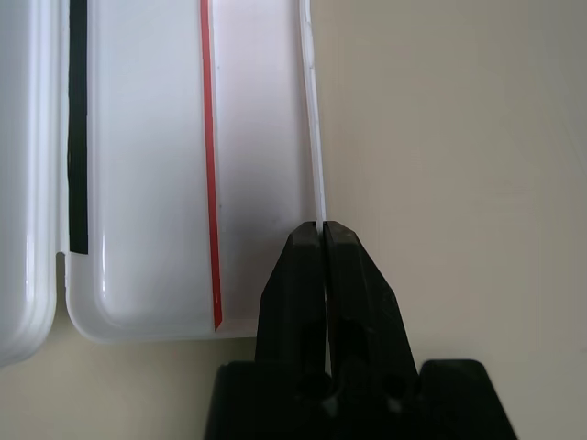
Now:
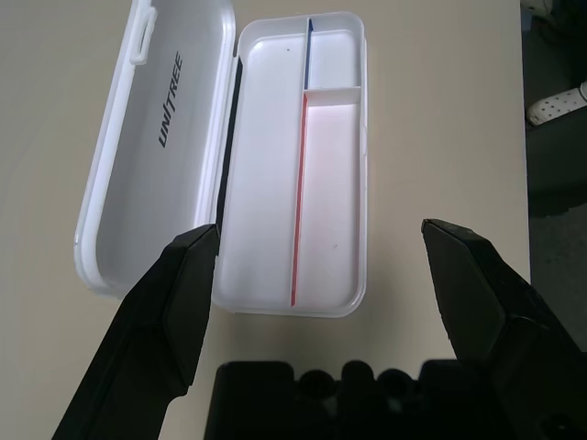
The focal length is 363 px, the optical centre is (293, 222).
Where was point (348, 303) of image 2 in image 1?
hidden
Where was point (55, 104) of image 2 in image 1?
out of view
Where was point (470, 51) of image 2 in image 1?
out of view
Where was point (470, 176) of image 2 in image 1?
out of view
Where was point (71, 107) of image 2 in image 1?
out of view
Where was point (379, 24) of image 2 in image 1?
out of view
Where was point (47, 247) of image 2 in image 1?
out of view
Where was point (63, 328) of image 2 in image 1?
out of view
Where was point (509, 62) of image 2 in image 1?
out of view
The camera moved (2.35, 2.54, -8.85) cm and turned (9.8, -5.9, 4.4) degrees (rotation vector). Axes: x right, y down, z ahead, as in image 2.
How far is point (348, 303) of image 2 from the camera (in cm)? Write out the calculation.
Match in image 1: hidden, so can't triangulate
Depth by eye ≈ 19.4 cm
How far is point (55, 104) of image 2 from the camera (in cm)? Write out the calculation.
Match in image 1: out of view, so can't triangulate
Depth by eye ≈ 27.6 cm
